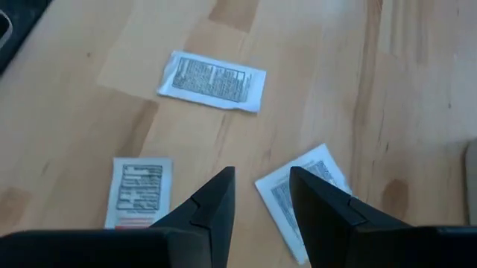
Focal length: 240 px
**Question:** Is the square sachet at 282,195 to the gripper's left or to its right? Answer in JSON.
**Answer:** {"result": "right"}

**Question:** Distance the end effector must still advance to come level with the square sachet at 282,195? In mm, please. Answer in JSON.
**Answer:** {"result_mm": 23}

